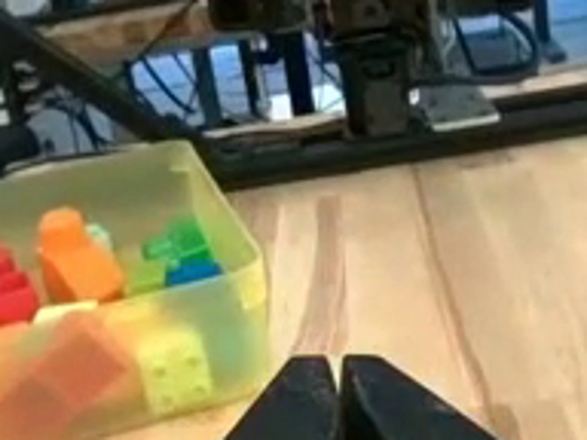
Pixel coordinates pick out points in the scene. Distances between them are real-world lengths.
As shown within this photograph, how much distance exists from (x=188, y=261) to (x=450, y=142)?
261 mm

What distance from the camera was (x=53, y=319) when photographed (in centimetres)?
45.1

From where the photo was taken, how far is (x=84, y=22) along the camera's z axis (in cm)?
150.2

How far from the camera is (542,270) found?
0.54m

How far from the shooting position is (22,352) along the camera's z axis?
0.45 metres

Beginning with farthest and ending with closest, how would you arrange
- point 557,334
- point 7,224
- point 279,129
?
point 279,129 → point 7,224 → point 557,334

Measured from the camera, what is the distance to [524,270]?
0.55 m

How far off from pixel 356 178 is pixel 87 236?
0.22 m

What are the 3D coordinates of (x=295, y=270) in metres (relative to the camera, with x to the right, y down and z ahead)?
(0.000, 0.030, 0.596)

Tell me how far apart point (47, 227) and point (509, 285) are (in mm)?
270

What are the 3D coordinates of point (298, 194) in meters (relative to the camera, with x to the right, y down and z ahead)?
(0.002, -0.018, 0.719)

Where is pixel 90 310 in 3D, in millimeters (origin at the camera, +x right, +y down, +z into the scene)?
(-93, 41, 452)

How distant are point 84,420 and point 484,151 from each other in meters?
0.39

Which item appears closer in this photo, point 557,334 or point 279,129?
point 557,334

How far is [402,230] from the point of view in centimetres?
62.5

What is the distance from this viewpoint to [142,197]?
0.70 meters

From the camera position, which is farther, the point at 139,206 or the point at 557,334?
the point at 139,206

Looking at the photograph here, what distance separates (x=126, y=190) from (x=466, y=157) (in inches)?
9.59

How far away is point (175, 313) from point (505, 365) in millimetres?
152

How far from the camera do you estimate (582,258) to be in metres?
0.55

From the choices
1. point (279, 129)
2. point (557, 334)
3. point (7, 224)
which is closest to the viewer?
point (557, 334)

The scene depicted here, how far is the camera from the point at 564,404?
1.377ft
